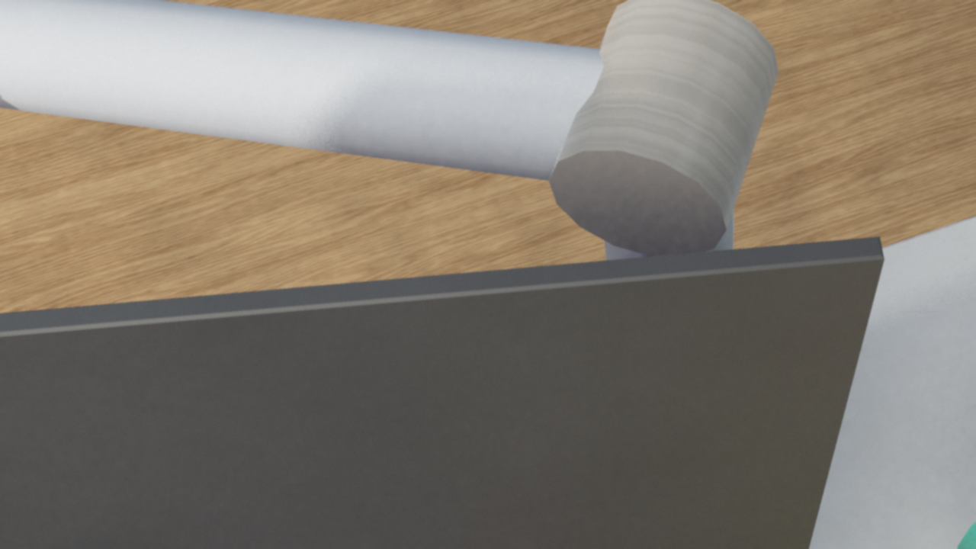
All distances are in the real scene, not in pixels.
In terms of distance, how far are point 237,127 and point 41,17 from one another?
9.4 cm

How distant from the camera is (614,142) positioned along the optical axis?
812 mm

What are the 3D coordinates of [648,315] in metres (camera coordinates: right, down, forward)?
(0.049, 0.012, 0.712)

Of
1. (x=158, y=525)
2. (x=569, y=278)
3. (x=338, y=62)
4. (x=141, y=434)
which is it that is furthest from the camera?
(x=338, y=62)

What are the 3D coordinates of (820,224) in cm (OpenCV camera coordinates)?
(31.4, -4.7, 219.8)

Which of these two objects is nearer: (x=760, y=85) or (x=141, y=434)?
(x=141, y=434)

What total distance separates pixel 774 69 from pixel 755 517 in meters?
0.165

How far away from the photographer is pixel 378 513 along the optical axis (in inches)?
32.27

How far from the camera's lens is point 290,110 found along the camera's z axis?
2.891 feet

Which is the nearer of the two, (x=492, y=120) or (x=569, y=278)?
(x=569, y=278)

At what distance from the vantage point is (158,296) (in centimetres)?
216.9

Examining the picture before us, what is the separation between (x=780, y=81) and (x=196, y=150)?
22.53 inches

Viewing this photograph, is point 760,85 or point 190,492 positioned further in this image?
point 760,85

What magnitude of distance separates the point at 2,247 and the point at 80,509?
1.444m

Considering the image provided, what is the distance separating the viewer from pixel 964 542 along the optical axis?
1.035 meters

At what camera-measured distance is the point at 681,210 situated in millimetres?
828

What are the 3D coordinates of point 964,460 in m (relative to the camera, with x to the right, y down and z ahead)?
(0.249, 0.097, 1.216)

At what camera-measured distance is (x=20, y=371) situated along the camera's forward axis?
27.81 inches

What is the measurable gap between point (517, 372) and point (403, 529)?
121 mm

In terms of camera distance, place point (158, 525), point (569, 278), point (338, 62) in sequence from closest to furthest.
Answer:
point (569, 278), point (158, 525), point (338, 62)

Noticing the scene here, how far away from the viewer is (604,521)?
2.767 ft

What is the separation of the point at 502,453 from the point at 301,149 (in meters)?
1.484

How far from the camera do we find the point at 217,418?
74.5cm
